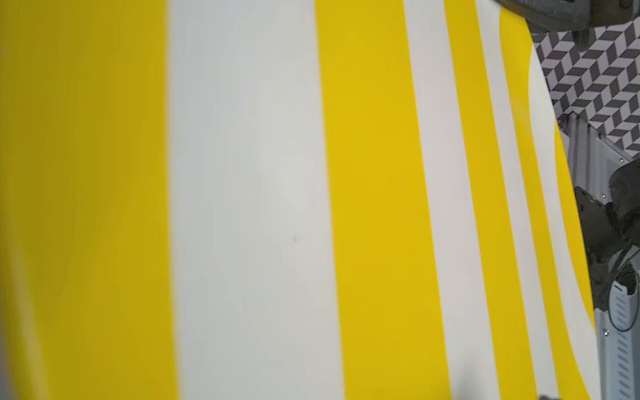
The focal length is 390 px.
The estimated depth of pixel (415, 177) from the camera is 4 inches.
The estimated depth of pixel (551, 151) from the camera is 7 inches.
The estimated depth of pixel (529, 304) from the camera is 5 inches.
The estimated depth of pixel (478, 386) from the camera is 4 inches.
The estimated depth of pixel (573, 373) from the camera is 6 inches.
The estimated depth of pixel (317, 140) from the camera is 3 inches.
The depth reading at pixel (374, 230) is 3 inches.
